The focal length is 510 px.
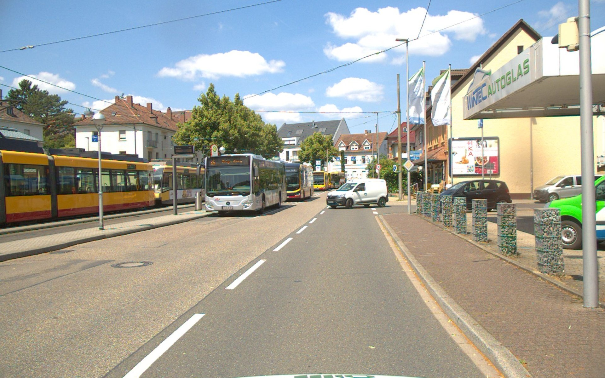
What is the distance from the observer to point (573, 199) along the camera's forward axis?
36.0 feet

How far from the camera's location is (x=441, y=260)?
31.8ft

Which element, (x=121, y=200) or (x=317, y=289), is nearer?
(x=317, y=289)

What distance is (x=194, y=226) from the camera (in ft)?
62.6

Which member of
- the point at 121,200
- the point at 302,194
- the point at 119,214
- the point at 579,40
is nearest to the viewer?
the point at 579,40

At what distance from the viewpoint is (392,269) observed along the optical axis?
938 cm

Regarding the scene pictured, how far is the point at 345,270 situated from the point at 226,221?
43.5ft

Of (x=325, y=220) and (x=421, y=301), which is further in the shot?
(x=325, y=220)

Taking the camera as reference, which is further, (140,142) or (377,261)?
(140,142)

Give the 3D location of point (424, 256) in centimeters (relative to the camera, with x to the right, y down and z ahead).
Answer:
(236, 136, 1023)

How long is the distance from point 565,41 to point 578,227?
19.9ft

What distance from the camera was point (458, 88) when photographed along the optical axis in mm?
39540

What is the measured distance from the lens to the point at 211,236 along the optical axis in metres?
15.0

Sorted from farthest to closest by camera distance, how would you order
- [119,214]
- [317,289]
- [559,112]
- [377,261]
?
[119,214], [559,112], [377,261], [317,289]

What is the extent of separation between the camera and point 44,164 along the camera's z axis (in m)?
22.5

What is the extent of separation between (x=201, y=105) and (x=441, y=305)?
67.8m

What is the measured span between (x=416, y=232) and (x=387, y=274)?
6595mm

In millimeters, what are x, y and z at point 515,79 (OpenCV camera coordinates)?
(5252, -2569, 12860)

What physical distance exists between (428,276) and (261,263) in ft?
10.9

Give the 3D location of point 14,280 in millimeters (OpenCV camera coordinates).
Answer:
(-4824, 1483, 8384)

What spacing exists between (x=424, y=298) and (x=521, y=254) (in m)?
4.17

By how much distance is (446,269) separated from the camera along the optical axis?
28.4ft

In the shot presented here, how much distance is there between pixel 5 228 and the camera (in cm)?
1951
